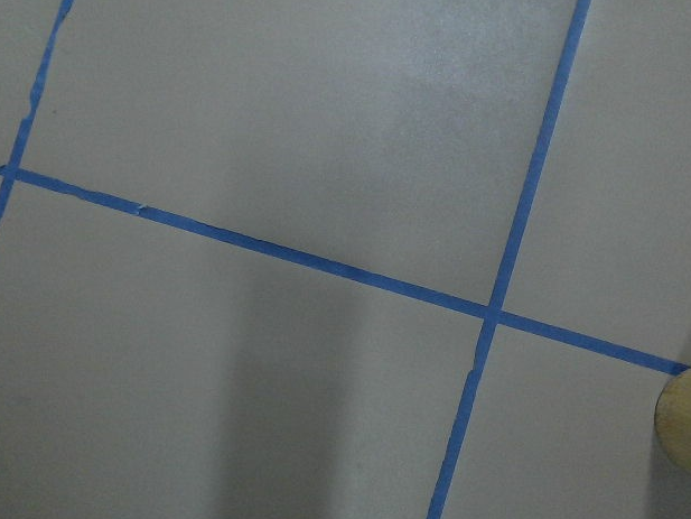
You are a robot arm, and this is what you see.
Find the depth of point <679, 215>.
15.0 inches.
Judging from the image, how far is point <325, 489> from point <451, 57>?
13.5 inches.
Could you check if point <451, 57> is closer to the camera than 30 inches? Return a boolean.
True
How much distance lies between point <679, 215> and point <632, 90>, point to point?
4.0 inches.
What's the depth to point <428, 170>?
15.6 inches.
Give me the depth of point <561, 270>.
15.2 inches.
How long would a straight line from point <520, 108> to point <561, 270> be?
5.0 inches.
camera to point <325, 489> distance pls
15.3 inches.
